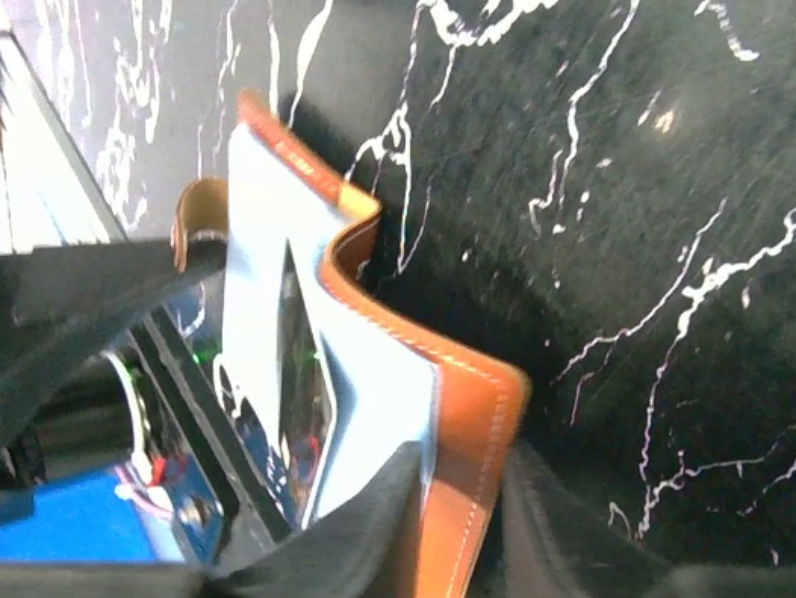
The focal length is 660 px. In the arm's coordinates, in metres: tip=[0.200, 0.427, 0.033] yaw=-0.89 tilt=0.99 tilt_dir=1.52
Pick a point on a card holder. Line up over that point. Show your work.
Card holder: pixel (483, 400)
Where the gripper would land: (461, 453)
Error right in the picture ~ 0.012 m
Error up in the picture ~ 0.017 m
Picture right, in the arm's axes = (cos(yaw), sin(yaw)) = (cos(-0.89), sin(-0.89)) = (0.629, -0.777)
Picture up, in the arm's axes = (-sin(yaw), cos(yaw)) = (0.777, 0.629)
Move = error right * picture right + error up * picture up = 0.012 * (0.629, -0.777) + 0.017 * (0.777, 0.629) = (0.021, 0.001) m
Goal = tip + move = (0.200, 0.427) + (0.021, 0.001) = (0.221, 0.428) m
Length of the move = sqrt(0.021**2 + 0.001**2) = 0.021 m
Lined up to begin with (within 0.02 m)? 0.021 >= 0.02, so no
